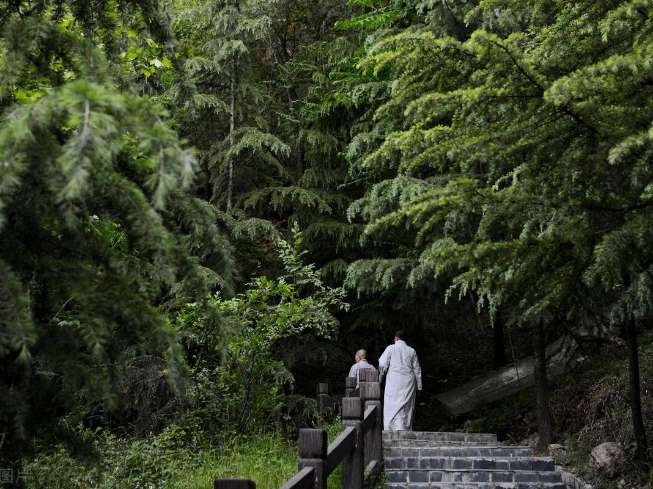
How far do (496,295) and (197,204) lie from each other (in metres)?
3.07

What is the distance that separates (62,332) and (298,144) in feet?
42.7

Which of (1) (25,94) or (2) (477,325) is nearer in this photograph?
(1) (25,94)

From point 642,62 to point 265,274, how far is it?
1103 centimetres

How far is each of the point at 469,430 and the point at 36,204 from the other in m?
12.5

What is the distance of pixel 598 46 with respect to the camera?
5.35m

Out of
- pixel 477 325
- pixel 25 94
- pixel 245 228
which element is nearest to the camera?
pixel 25 94

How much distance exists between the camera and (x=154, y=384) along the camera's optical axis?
9.87m

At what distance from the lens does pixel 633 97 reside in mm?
4585

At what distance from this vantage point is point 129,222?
256 centimetres

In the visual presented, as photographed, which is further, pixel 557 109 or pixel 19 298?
pixel 557 109

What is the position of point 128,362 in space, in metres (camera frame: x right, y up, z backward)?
(-2.92, -1.75, -9.53)

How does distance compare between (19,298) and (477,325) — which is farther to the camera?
(477,325)

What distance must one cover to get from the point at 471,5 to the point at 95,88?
9.81 metres

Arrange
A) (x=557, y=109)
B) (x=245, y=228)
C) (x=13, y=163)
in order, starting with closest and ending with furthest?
(x=13, y=163), (x=557, y=109), (x=245, y=228)

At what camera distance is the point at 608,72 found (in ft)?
13.0

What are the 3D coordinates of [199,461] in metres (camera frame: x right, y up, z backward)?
(-1.52, -2.59, -7.70)

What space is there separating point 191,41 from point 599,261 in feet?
50.6

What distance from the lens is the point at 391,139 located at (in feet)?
17.1

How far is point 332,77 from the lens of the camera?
15281mm

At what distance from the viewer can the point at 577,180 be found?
15.0 ft

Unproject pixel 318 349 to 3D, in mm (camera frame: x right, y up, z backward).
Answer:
(-182, -2321, -14228)

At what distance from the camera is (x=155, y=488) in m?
6.81
